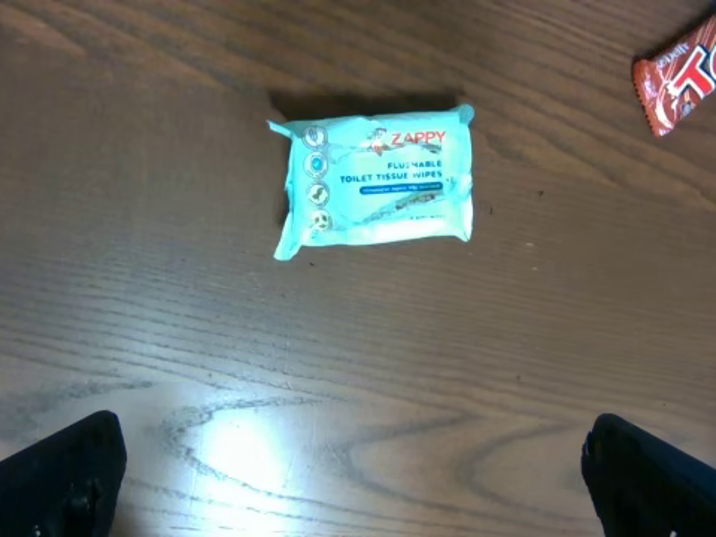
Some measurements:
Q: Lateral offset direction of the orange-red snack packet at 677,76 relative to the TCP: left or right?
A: Right
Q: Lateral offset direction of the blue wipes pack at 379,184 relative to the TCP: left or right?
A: Right
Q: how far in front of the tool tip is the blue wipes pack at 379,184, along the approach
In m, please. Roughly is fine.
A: 0.20 metres
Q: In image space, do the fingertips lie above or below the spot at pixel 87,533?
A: Above
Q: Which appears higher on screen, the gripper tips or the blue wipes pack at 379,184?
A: The blue wipes pack at 379,184
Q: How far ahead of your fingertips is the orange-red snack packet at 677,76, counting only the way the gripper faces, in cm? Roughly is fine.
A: 29 centimetres
